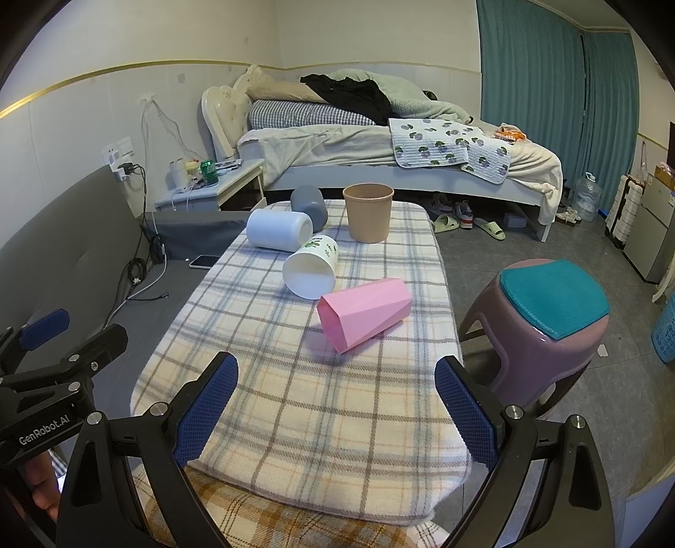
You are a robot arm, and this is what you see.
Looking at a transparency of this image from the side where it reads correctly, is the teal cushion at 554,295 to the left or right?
right
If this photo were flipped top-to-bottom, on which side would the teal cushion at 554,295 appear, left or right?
right
